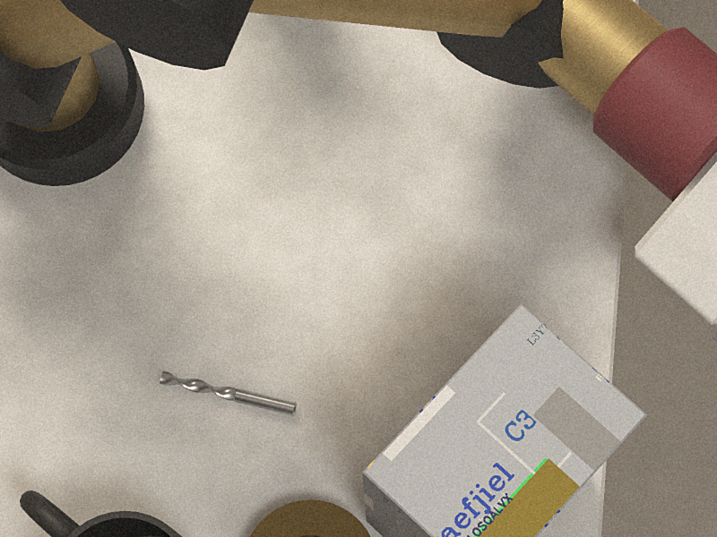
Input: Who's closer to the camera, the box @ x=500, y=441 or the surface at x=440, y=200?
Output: The box @ x=500, y=441, I think.
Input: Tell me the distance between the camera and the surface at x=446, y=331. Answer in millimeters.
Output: 808 mm from the camera.
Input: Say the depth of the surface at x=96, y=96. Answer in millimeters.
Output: 806 mm, roughly.
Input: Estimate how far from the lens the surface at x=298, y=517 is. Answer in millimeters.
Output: 765 mm, roughly.
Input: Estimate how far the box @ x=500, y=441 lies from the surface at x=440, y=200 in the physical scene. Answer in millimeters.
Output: Around 234 mm, point to point.
